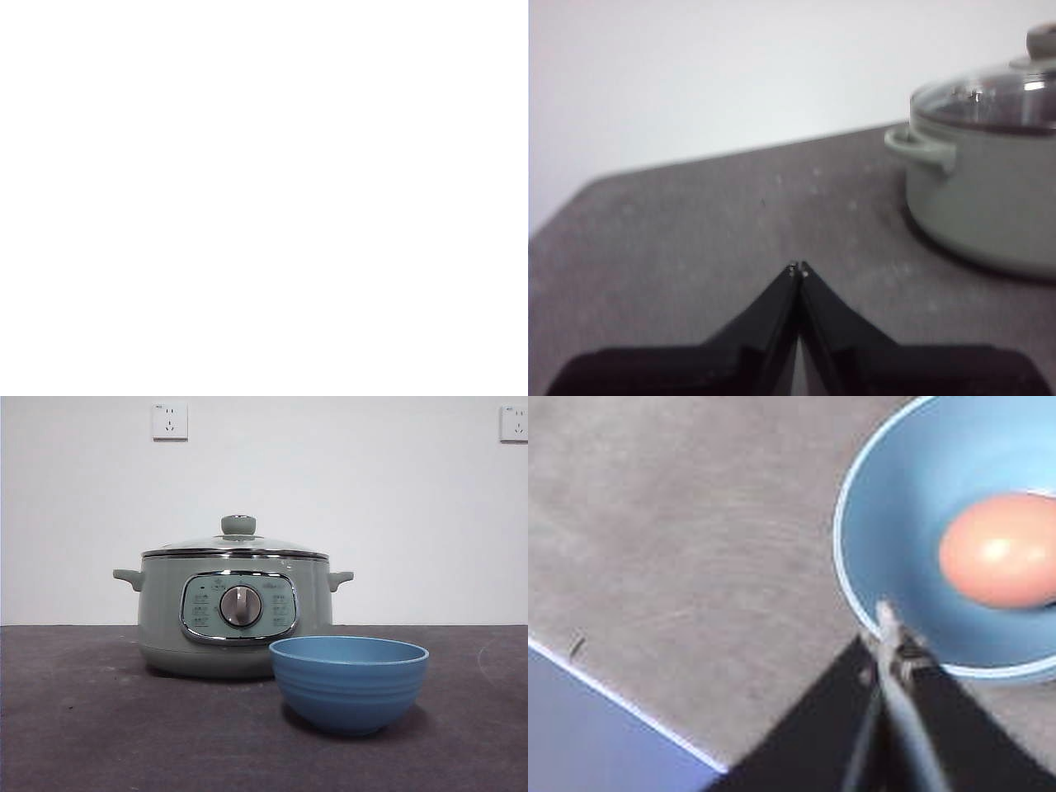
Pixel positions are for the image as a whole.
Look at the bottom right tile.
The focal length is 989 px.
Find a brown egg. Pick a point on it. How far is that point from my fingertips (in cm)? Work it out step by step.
Where the fingertips would meet: at (885, 656), depth ≈ 13.4 cm
Brown egg: at (1015, 551), depth ≈ 34.8 cm
Forward = object depth - fingertip depth = 34.8 - 13.4 = 21.4 cm
Right of the fingertips ≈ 4.5 cm
Down from the fingertips ≈ 0.4 cm
Total distance = sqrt(forward^2 + right^2 + down^2) = sqrt(21.4^2 + 4.5^2 + 0.4^2) = 21.9 cm
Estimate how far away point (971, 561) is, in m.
0.357
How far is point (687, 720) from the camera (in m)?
0.403
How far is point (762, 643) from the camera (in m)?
0.410
